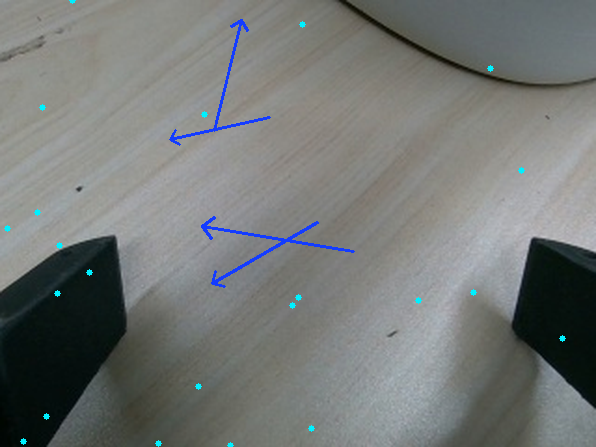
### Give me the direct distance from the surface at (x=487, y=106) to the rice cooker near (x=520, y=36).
21 mm

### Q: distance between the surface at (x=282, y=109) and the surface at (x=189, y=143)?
31 mm

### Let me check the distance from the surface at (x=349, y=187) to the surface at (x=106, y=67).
92 mm

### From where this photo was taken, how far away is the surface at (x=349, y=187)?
115 mm

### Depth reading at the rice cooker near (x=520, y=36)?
117 mm

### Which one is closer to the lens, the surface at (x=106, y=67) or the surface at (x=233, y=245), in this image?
The surface at (x=233, y=245)

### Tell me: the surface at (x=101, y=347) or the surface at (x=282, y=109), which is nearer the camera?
The surface at (x=101, y=347)

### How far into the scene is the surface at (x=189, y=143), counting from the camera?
121 mm

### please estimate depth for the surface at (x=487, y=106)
130 mm

